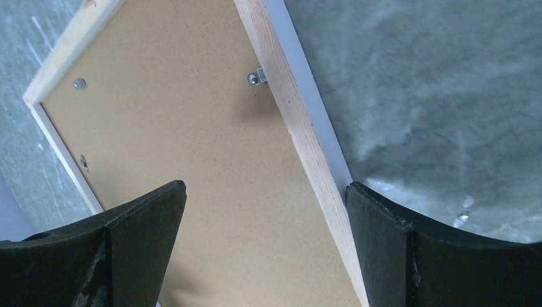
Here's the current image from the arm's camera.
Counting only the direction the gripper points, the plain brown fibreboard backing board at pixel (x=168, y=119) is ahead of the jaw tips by 8.0 cm.
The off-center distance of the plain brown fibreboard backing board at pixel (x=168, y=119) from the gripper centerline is 8.1 cm to the left.
